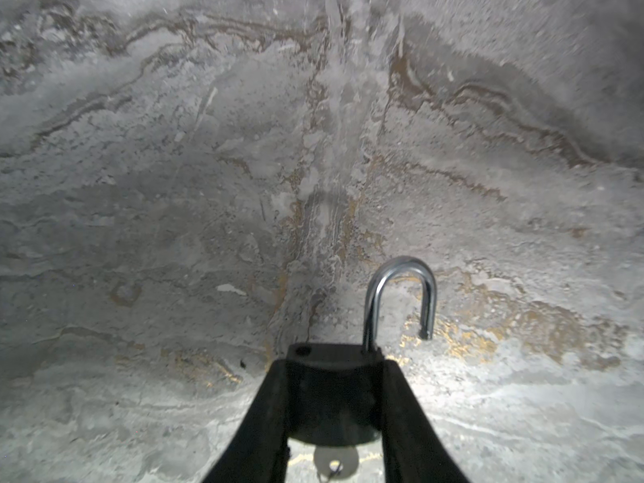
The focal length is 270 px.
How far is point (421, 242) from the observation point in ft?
0.46

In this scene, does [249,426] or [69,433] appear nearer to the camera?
[249,426]

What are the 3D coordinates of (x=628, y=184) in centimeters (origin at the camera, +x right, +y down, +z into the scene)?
(17.2, -3.0, 14.0)

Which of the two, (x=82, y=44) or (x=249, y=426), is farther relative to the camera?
(x=82, y=44)

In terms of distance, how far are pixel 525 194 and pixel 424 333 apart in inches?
3.58

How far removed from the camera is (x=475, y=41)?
0.467 feet

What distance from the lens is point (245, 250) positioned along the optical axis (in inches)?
5.56

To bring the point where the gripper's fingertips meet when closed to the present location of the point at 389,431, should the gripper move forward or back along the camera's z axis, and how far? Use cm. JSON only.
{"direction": "back", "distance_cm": 2.1}

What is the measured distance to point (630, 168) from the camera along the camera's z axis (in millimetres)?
140

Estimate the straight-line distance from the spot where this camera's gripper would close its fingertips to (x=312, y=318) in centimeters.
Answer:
4.6

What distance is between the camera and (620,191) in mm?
140

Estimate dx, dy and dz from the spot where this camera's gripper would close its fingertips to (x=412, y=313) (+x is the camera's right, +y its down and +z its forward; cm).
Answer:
(4.2, -1.1, 4.3)

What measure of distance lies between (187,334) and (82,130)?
0.365 ft

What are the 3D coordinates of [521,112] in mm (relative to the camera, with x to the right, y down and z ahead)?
(112, -68, 141)

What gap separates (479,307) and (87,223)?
0.671 feet

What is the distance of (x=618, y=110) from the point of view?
0.14 metres

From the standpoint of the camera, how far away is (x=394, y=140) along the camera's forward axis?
142 mm

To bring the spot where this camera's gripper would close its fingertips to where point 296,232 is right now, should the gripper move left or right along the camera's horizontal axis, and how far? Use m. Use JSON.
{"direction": "left", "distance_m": 0.018}

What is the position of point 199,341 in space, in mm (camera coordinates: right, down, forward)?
(-60, 46, 140)

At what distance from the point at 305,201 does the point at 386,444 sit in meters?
0.10

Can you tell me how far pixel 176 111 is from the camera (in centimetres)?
14.3

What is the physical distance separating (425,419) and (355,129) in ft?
0.40

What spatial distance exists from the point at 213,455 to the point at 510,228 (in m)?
0.18

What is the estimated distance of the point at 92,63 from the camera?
14.3cm

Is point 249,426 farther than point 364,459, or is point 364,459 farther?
point 364,459
